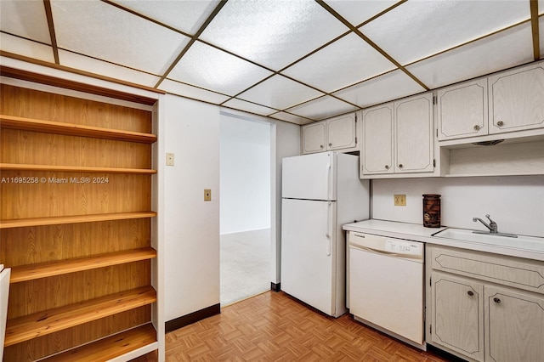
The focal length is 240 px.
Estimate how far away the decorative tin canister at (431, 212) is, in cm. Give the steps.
Opposite edges: (431, 193), (431, 227)
Physical span ≈ 32.7 cm
Span in pixels = 227 − 193 = 34 px
Depth = focal length × physical span / span in pixels = 240 × 32.7 / 34 = 230.8 cm
